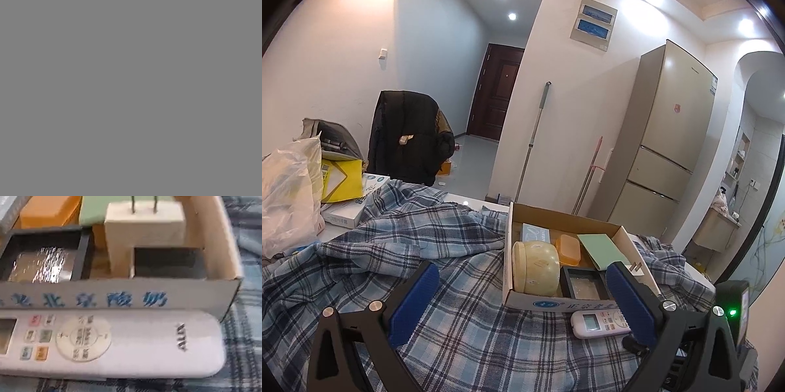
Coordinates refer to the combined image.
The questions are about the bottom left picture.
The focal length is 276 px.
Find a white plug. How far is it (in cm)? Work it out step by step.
Position in the image: (142, 226)
Opposite edges: (105, 240), (186, 232)
Size in the image = sqrt((186 - 105)^2 + (240 - 232)^2) = 81 px
Physical size: about 4.6 cm
Distance from the camera = focal length * physical size / size in the image = 276 * 4.6 / 81 = 15.7 cm
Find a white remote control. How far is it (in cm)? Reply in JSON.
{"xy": [95, 343], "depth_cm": 13.7}
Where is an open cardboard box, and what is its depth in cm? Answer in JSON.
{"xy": [69, 297], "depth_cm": 14.4}
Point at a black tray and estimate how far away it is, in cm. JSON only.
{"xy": [42, 258], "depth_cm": 19.2}
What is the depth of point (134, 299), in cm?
14.2
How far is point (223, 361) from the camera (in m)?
0.127
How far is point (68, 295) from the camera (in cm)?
14.3
